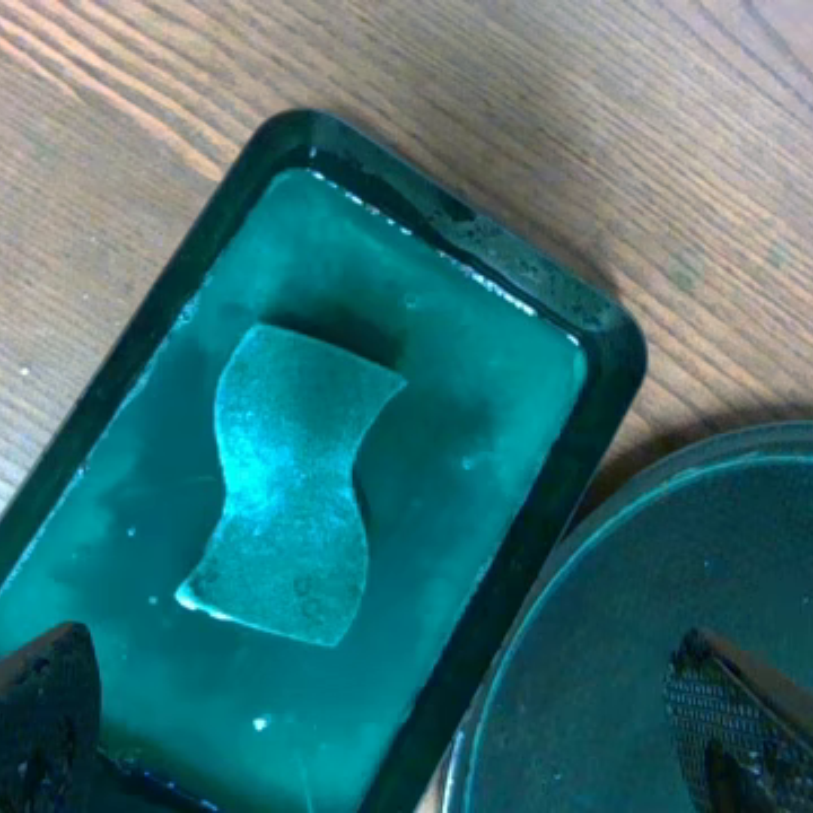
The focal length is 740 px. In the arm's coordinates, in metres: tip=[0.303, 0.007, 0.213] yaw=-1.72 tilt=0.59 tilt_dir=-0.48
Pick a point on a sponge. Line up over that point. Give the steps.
Sponge: pixel (290, 488)
Where the gripper would land: (274, 543)
Error right in the picture ~ 0.006 m
Error up in the picture ~ 0.021 m
Picture right, in the arm's axes = (cos(yaw), sin(yaw)) = (cos(-1.72), sin(-1.72)) = (-0.149, -0.989)
Picture up, in the arm's axes = (-sin(yaw), cos(yaw)) = (0.989, -0.149)
Move = error right * picture right + error up * picture up = 0.006 * (-0.149, -0.989) + 0.021 * (0.989, -0.149) = (0.020, -0.009) m
New position = tip + move = (0.303, 0.007) + (0.020, -0.009) = (0.323, -0.002) m
Distance to move = sqrt(0.020**2 + (-0.009)**2) = 0.022 m
Lined up before the move (within 0.02 m)? 0.022 >= 0.02, so no
